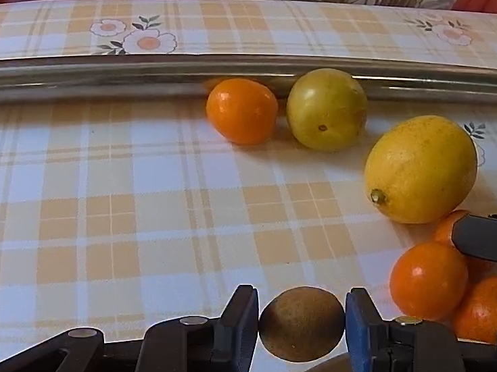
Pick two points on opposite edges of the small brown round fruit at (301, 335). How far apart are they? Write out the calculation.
Actual size ≈ 2.2 cm
Opposite edges: (301, 286), (301, 362)
Apparent size = 362 - 286 = 76 px
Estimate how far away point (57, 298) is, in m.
0.201
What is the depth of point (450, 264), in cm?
21.7
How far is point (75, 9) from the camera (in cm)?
36.2
